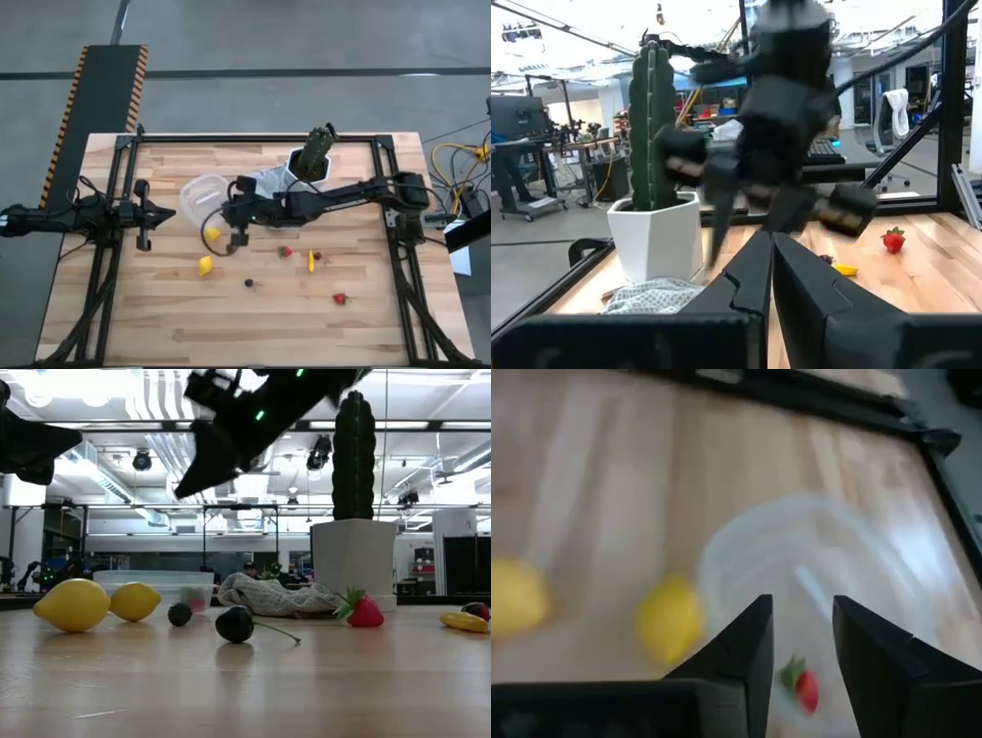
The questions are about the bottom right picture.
The side of the gripper that the lemon @ (495, 596) is on is the left.
Ignoring sideways offset, the strawberry @ (804, 690) is ahead of the fingertips along the gripper's axis by 8 cm.
Along the gripper's pointing direction, the lemon @ (495, 596) lies ahead of the fingertips by 6 cm.
